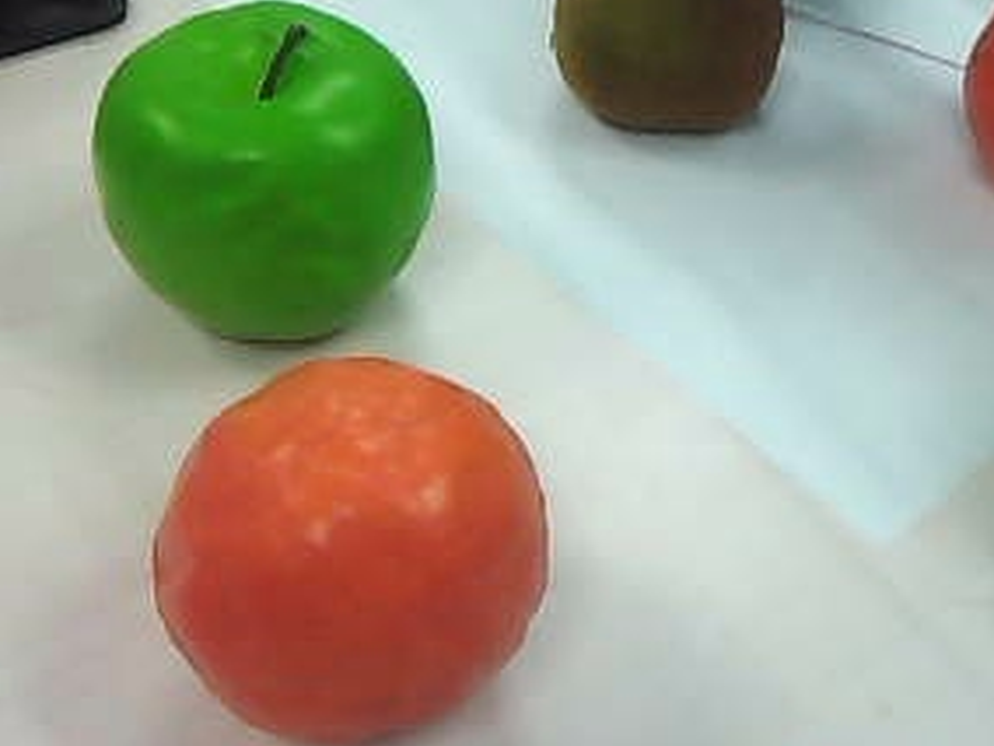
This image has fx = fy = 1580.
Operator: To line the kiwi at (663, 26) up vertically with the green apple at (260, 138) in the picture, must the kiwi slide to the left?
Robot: Yes
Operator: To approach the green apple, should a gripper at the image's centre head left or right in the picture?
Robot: Left
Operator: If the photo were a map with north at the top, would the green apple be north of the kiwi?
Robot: No
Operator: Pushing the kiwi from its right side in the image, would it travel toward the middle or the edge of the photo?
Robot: The middle
